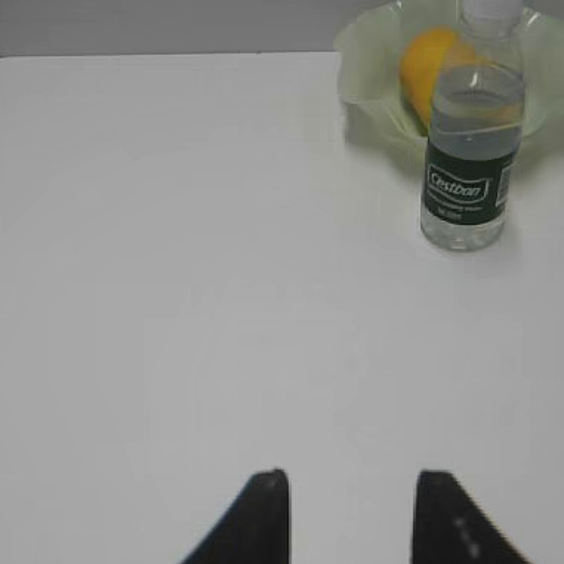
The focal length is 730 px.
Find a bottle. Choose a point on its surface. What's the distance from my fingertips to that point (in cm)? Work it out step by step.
Where the fingertips would meet: at (346, 521), depth ≈ 12.0 cm
Bottle: at (478, 85), depth ≈ 42.6 cm
Ahead = object depth − fingertip depth = 42.6 − 12.0 = 30.6 cm
Right of the fingertips ≈ 8.3 cm
Down from the fingertips ≈ -17.4 cm
Straight-line distance = √(ahead² + right² + down²) = √(30.6² + 8.3² + (-17.4)²) = 36.2 cm
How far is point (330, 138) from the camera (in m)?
0.593
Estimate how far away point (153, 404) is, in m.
0.420
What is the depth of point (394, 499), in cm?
38.0
